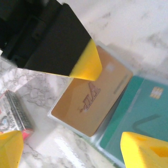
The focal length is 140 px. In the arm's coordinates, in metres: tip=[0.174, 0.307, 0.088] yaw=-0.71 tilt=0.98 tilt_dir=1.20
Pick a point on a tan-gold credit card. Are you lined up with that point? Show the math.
Tan-gold credit card: pixel (94, 95)
Where the gripper would land if lowered straight down: (99, 144)
Offset right in the image ≈ 0.004 m
Offset up in the image ≈ 0.047 m
Image right, in the arm's axes = (cos(yaw), sin(yaw)) = (cos(-0.71), sin(-0.71)) = (0.758, -0.652)
Image up, in the arm's axes = (-sin(yaw), cos(yaw)) = (0.652, 0.758)
Move = offset right × image right + offset up × image up = 0.004 × (0.758, -0.652) + 0.047 × (0.652, 0.758) = (0.034, 0.033) m
New position = tip + move = (0.174, 0.307) + (0.034, 0.033) = (0.208, 0.340) m
Length of the move = √(0.034² + 0.033²) = 0.047 m
Lined up (within 0.02 m)? 0.047 ≥ 0.02, so no
